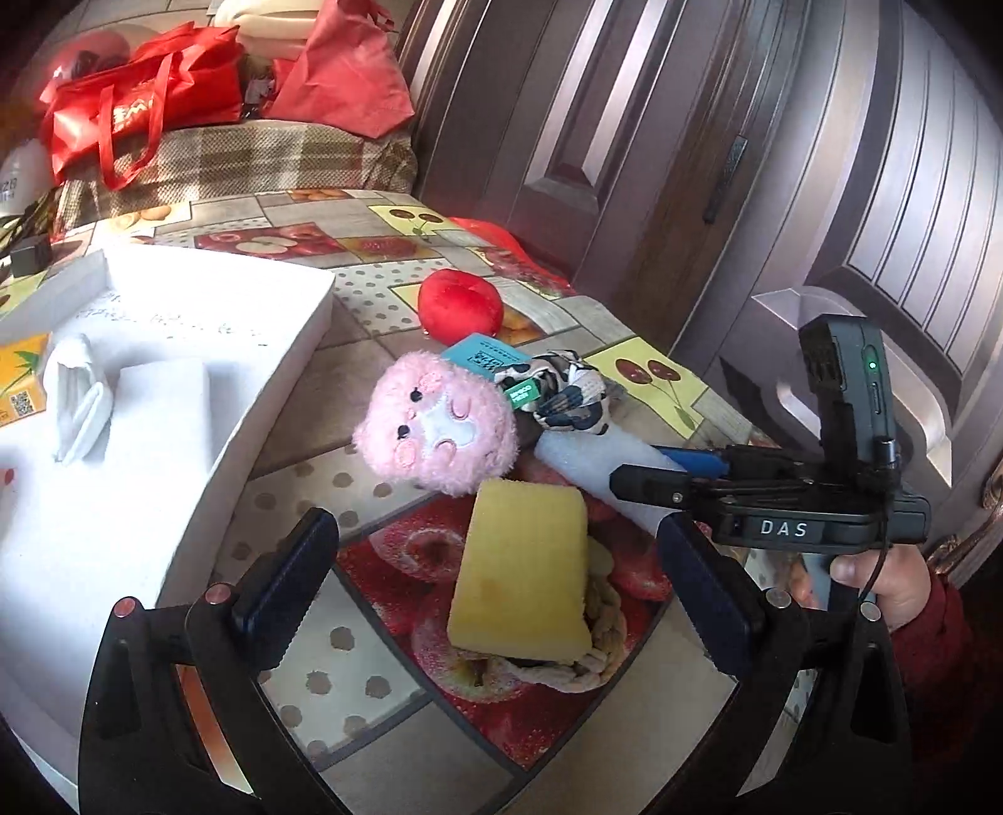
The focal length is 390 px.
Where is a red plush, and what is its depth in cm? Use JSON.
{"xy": [461, 304], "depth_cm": 26.1}
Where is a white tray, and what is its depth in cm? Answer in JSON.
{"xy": [282, 375], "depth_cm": 17.1}
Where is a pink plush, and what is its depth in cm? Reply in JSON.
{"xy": [438, 432], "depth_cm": 16.2}
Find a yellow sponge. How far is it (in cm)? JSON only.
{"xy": [523, 571], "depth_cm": 11.8}
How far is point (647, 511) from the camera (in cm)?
18.9
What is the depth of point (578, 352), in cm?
34.9
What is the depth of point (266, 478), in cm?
15.5
